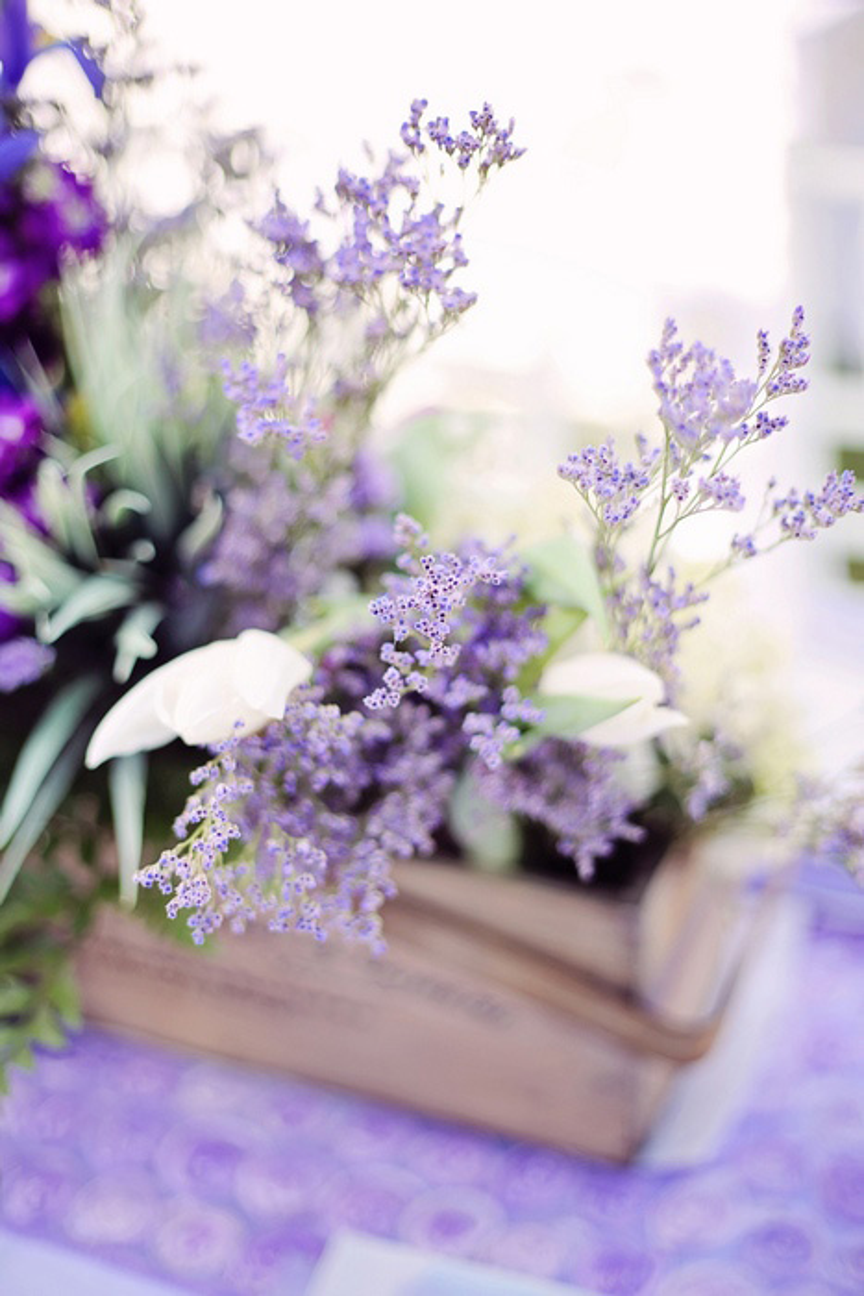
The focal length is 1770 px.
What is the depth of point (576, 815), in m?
0.539
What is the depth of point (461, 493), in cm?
73.9
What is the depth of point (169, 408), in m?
0.618
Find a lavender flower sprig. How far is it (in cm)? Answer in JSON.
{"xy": [424, 611], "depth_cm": 44.2}
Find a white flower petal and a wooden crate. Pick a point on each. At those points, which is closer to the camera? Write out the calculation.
White flower petal: pixel (204, 697), depth ~ 47.4 cm
Wooden crate: pixel (463, 998), depth ~ 65.7 cm
Comparison: 47.4 < 65.7
Answer: white flower petal
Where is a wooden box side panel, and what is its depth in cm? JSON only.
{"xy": [380, 1030], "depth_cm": 67.8}
